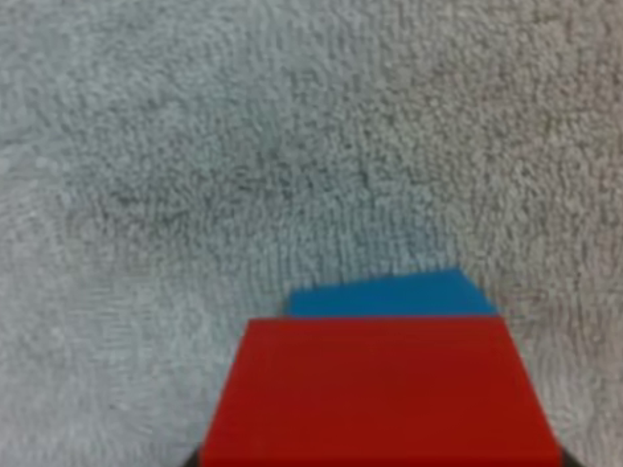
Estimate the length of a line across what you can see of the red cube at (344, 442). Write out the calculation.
Physical span ≈ 3.8 cm
Endpoints: (205, 442), (554, 442)
Span in the image = 554 - 205 = 349 px
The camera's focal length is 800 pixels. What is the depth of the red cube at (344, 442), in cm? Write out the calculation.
Distance from the camera = focal length · physical span / span in the image = 800 · 3.8 / 349 = 8.7 cm
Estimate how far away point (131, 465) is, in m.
0.19
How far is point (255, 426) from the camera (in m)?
0.09
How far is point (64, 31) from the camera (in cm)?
16.3
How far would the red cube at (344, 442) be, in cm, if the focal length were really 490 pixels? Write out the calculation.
Distance from the camera = focal length · physical span / span in the image = 490 · 3.8 / 349 = 5.3 cm
